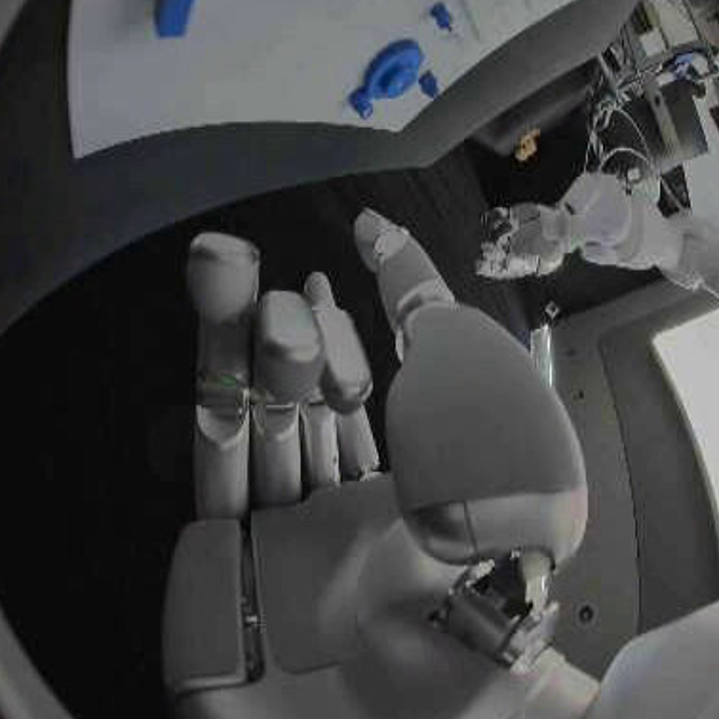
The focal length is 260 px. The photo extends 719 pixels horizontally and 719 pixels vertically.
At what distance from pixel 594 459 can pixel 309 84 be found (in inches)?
84.41

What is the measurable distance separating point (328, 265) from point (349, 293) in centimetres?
9.2

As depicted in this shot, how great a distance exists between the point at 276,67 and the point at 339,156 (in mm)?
222

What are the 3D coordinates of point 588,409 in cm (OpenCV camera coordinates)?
(176.0, 36.4, 147.8)

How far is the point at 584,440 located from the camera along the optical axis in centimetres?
138.2

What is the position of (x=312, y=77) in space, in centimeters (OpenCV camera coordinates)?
(-4.0, -17.3, 14.8)

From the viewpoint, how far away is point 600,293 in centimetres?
182.6

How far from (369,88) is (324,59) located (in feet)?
0.200

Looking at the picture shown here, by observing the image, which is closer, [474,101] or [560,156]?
[474,101]

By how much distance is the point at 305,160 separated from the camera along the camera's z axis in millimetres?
281

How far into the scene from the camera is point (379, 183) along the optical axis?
37.73 inches

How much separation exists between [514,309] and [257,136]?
2.434 meters

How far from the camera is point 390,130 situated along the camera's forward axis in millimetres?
312

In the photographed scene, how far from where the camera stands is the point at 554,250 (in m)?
0.250

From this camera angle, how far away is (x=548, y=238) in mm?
249

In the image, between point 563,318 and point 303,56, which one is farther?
point 563,318

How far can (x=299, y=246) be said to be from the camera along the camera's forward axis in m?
0.654

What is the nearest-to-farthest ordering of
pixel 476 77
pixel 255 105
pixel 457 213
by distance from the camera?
1. pixel 255 105
2. pixel 476 77
3. pixel 457 213

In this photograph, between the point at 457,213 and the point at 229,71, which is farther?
the point at 457,213

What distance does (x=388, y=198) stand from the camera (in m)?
0.983

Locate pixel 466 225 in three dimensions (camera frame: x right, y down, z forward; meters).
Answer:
(0.750, -0.749, 1.583)

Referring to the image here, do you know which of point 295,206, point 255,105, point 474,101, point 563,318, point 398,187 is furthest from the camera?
point 563,318

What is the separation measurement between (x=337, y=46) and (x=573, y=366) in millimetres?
2589
